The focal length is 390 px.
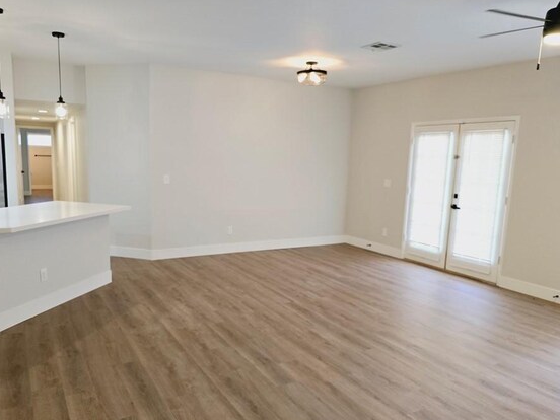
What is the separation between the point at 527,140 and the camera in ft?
16.2

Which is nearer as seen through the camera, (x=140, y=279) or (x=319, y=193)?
(x=140, y=279)

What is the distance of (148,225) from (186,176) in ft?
3.09

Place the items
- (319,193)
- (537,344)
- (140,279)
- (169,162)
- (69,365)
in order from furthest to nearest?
(319,193) → (169,162) → (140,279) → (537,344) → (69,365)

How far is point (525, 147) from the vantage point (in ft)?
16.3

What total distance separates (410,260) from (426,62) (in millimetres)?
3006

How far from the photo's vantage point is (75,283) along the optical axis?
4211mm

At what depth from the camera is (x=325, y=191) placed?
742 cm

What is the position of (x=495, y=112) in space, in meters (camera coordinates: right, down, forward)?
(2.80, -1.27, 5.25)

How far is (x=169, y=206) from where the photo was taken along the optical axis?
234 inches

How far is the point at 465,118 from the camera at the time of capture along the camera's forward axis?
5.59 metres

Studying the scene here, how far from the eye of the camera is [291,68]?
5647mm

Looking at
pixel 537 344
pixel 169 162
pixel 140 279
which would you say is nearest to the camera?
pixel 537 344

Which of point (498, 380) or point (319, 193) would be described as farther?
point (319, 193)

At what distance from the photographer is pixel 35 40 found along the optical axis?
4.49 metres

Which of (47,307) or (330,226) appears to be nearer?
(47,307)

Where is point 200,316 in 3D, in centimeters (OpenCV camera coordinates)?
(-79, 105, 387)

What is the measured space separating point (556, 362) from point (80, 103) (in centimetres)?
658

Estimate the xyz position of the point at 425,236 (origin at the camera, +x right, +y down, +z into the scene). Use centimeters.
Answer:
(227, 42, 623)

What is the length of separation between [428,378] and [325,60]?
12.8 ft

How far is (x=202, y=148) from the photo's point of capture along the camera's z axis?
612 cm

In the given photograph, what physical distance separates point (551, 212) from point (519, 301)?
43.8 inches

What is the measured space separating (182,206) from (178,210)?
9 centimetres
